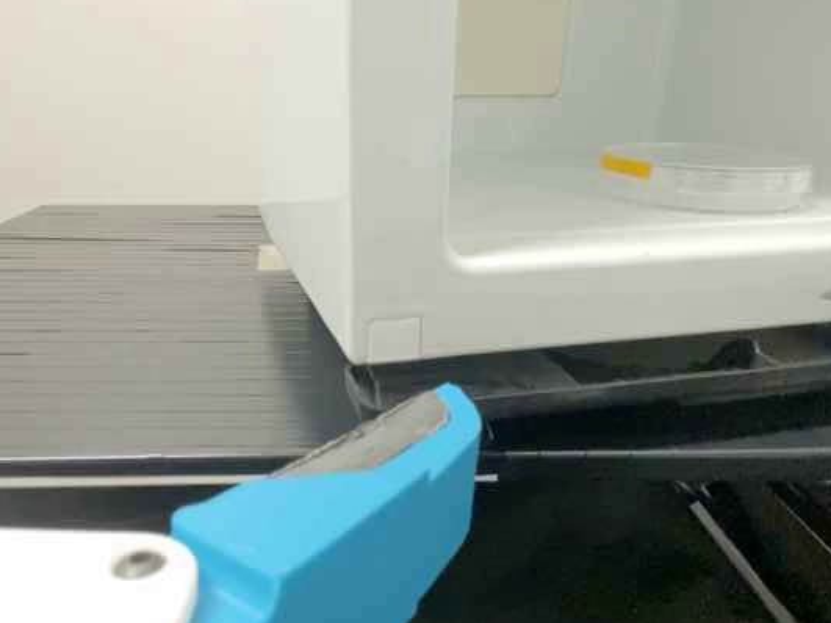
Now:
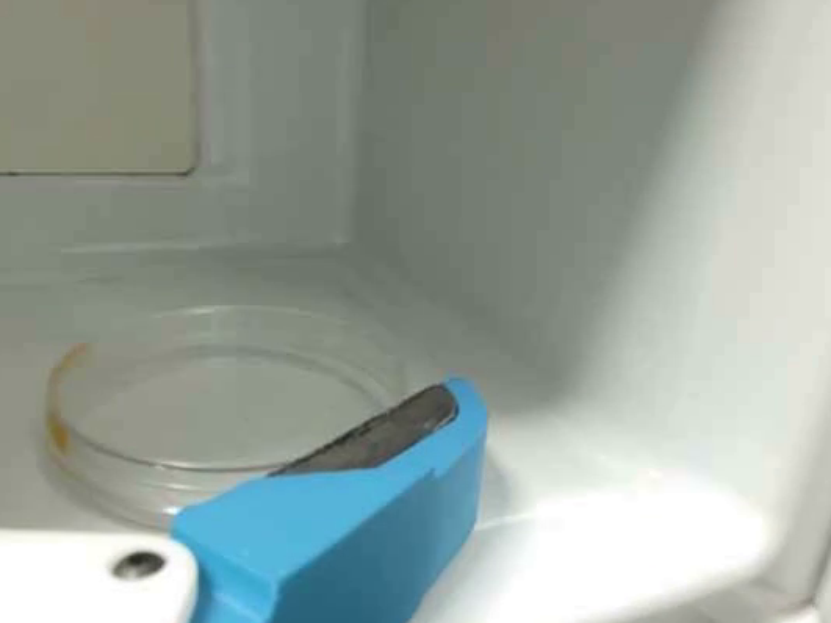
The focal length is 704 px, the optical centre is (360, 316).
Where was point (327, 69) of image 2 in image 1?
[660, 20]
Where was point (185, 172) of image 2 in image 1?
[552, 94]
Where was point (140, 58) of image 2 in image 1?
[539, 17]
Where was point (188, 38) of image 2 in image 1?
[571, 2]
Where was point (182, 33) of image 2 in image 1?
out of view
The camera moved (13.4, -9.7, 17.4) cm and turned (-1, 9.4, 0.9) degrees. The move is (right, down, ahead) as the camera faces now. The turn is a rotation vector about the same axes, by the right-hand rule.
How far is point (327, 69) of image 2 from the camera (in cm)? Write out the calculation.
Match in image 1: (660, 20)
Lens distortion: small
Corrected for the turn = (660, 20) rotated by (1, -9.4, -0.9) degrees = (529, 18)
Parallax in x = 529 - 327 = 202 px
Pixels from centre = 529 - 360 = 169 px
Depth = (focal length * move right - pixels from centre * move ahead) / parallax = (704 * 13.4 - 169 * 17.4) / 202 = (9433.6 - 2940.6) / 202 = 6493 / 202 = 32.1 cm
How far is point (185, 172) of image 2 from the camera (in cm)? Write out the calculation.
Match in image 1: (552, 94)
Lens distortion: small
Corrected for the turn = (552, 94) rotated by (1, -9.4, -0.9) degrees = (429, 85)
Parallax in x = 429 - 185 = 244 px
Pixels from centre = 429 - 360 = 69 px
Depth = (focal length * move right - pixels from centre * move ahead) / parallax = (704 * 13.4 - 69 * 17.4) / 244 = (9433.6 - 1200.6) / 244 = 8233 / 244 = 33.7 cm
